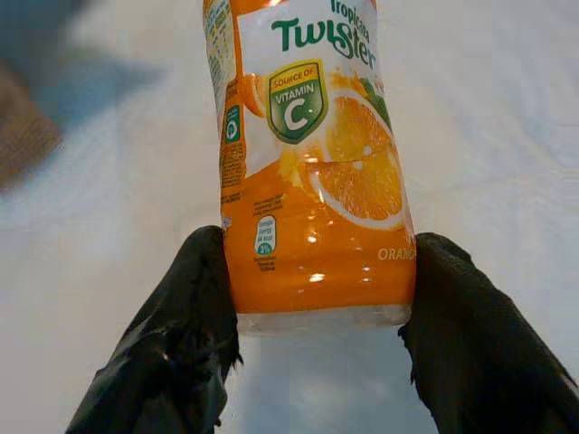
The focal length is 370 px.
> Of the surface at (213, 58) and the surface at (537, 352), which lies nearer to the camera? Answer in a sentence.
The closer one is the surface at (537, 352).
> What depth does the camera see the bottle located at (313, 182) at? Tell me briefly.
Maybe 80 mm.
> Depth estimate for the surface at (315, 174), please. Tell me briefly.
Maybe 80 mm.
> Which would the camera see as farther away: the surface at (74, 235) or the surface at (252, 100)? Answer in a sentence.
The surface at (74, 235) is the farther one.
> Tell me how far it is between the surface at (315, 174) and the bottle located at (313, 182). Tell me briefly.
Approximately 2 mm.
> Say the depth of the surface at (251, 167). Tell me briefly.
87 mm, roughly.
> Let me know the depth of the surface at (286, 27). Answer in a sentence.
I'd say 93 mm.
